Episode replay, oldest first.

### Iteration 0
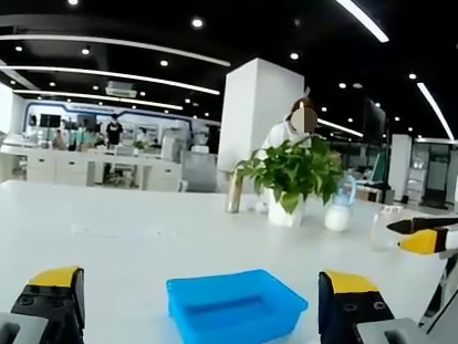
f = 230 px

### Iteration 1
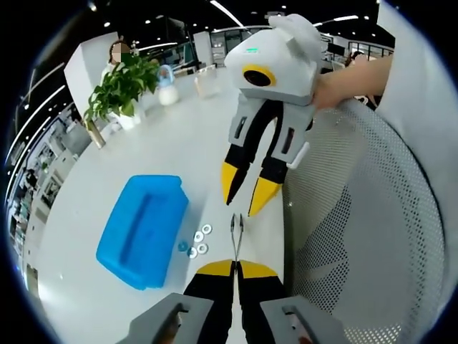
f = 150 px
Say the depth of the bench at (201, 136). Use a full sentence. From the lens, the bench at (201, 136) is about 37.1 centimeters away.
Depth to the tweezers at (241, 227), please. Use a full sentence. The picture puts the tweezers at (241, 227) at a depth of 21.4 centimeters.
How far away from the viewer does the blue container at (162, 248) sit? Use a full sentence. The camera sees the blue container at (162, 248) at a depth of 17.4 centimeters.
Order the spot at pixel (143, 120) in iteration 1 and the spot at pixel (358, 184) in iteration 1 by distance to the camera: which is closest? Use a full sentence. Comparing the spot at pixel (143, 120) in iteration 1 with the spot at pixel (358, 184) in iteration 1, the nearer to the camera is the spot at pixel (358, 184) in iteration 1.
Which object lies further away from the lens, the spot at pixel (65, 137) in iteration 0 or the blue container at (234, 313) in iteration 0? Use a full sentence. Comparing the spot at pixel (65, 137) in iteration 0 with the blue container at (234, 313) in iteration 0, the object at greater depth is the spot at pixel (65, 137) in iteration 0.
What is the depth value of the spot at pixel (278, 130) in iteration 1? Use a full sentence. From the lens, the spot at pixel (278, 130) in iteration 1 is about 14.0 centimeters away.
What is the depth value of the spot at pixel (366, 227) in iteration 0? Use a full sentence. Along the camera's viewing axis, the spot at pixel (366, 227) in iteration 0 is 85.5 centimeters out.
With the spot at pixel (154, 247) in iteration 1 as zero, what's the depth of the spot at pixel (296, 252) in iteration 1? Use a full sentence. How much farther the spot at pixel (296, 252) in iteration 1 is than the spot at pixel (154, 247) in iteration 1 from the camera: 4.2 centimeters.
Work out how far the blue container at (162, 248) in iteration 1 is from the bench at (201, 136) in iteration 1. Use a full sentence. The segment joining the blue container at (162, 248) in iteration 1 and the bench at (201, 136) in iteration 1 has a length of 29.1 centimeters.
